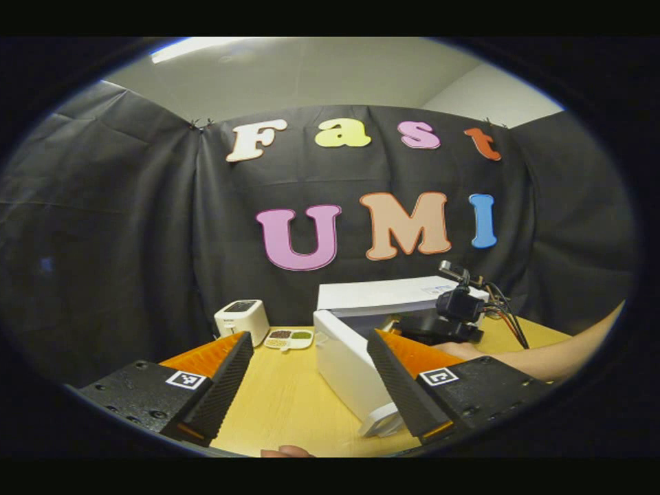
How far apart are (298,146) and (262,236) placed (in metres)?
0.415

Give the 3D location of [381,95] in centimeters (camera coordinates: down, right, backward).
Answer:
(-105.2, 34.4, -100.3)

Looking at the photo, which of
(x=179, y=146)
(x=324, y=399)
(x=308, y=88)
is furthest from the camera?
(x=308, y=88)

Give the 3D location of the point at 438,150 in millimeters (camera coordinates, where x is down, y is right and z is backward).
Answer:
(-479, 484, -787)

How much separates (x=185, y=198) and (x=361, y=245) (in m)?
0.724

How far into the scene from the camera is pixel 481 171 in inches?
31.23

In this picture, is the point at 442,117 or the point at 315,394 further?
the point at 442,117

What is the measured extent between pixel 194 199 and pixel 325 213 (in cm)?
52.8

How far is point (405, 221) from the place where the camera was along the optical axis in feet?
2.599

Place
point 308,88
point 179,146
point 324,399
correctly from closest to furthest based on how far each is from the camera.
point 324,399
point 179,146
point 308,88

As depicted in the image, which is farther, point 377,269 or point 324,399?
point 377,269

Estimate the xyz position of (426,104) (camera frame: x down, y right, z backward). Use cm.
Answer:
(-91.3, 57.5, -89.8)

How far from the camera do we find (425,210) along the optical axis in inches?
31.24

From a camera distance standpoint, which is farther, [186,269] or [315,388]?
[186,269]

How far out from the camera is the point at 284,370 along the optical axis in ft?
1.676

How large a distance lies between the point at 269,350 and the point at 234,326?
15.6 centimetres

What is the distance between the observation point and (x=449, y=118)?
0.777m

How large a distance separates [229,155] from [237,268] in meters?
0.517

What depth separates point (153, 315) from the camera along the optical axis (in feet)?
1.713

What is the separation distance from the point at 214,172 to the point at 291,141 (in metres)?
0.335

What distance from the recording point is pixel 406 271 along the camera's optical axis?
2.647ft

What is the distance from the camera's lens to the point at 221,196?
74.8 cm

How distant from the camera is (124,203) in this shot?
444 mm
